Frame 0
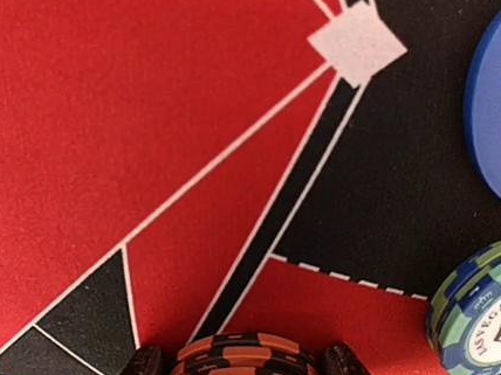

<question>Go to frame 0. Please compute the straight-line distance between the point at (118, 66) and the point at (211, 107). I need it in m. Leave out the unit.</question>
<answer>0.018</answer>
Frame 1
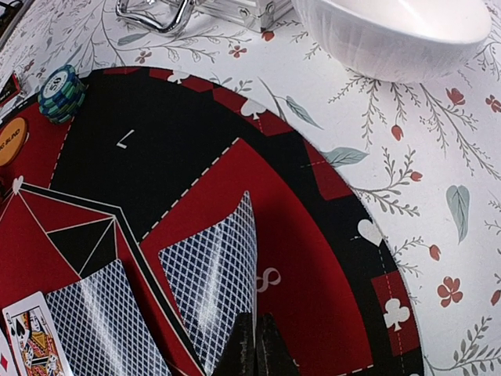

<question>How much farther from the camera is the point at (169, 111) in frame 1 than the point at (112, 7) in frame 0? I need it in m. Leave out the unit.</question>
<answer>0.094</answer>
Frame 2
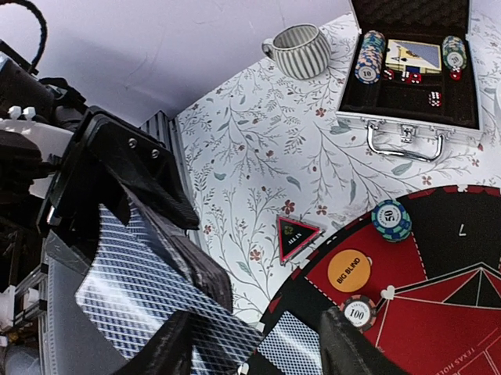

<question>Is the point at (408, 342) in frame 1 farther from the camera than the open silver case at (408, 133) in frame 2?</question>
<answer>No.</answer>
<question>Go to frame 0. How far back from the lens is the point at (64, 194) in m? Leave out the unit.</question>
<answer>0.074</answer>
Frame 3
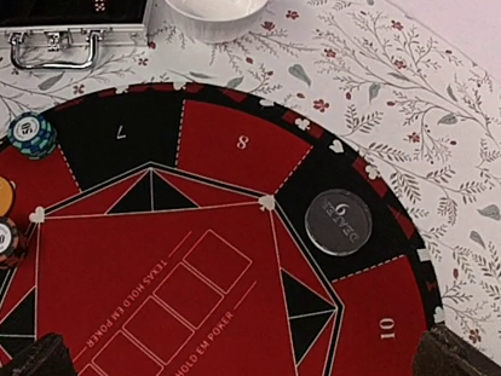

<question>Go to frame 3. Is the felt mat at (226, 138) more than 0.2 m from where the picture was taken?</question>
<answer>Yes.</answer>
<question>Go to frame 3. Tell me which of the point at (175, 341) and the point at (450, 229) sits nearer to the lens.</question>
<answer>point at (175, 341)</answer>
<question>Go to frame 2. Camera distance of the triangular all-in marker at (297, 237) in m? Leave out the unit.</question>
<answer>0.316</answer>
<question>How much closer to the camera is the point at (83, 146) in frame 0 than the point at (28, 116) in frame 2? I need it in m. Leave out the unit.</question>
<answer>0.042</answer>
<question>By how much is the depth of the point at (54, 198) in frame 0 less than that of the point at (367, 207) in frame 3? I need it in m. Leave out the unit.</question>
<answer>0.292</answer>
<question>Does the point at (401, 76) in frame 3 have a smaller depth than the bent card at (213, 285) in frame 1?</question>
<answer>No.</answer>
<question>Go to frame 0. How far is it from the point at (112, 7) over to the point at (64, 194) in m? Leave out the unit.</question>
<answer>0.038</answer>
